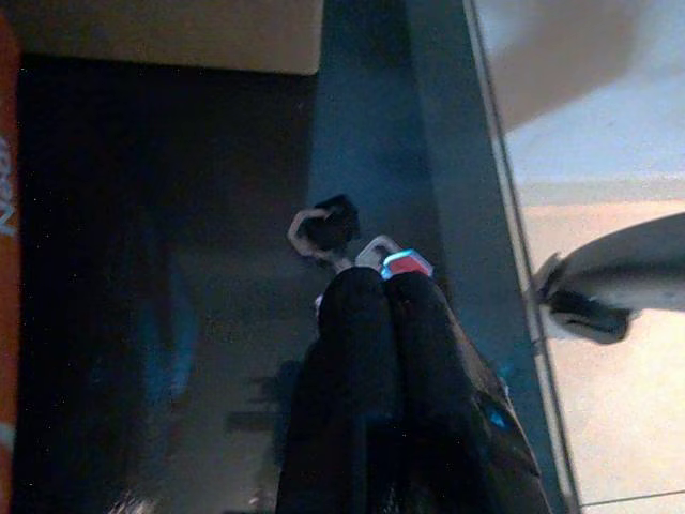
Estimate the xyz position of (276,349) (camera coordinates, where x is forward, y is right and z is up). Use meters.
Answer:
(0.181, -0.029, -0.038)

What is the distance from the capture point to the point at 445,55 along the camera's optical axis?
23.3 cm

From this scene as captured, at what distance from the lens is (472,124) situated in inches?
8.80

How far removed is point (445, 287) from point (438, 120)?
86 millimetres

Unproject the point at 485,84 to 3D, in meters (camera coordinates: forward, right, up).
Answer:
(0.235, 0.075, 0.094)

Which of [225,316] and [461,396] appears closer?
[461,396]

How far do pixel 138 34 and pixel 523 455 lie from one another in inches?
8.25

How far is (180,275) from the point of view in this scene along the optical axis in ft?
0.600

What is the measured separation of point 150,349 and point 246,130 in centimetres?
10.5

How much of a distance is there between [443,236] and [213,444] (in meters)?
0.132

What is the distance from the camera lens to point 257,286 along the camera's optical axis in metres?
0.186

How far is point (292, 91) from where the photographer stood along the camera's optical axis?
0.211 m

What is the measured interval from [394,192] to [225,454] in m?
0.133

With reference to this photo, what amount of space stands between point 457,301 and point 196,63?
16.4 cm

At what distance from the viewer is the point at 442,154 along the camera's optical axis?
0.707 ft

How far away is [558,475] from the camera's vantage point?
0.180m

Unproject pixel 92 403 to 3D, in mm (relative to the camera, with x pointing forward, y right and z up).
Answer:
(168, -98, -57)

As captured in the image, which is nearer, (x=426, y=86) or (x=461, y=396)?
(x=461, y=396)

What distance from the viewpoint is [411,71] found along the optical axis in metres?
0.226

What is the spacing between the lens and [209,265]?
0.185 meters
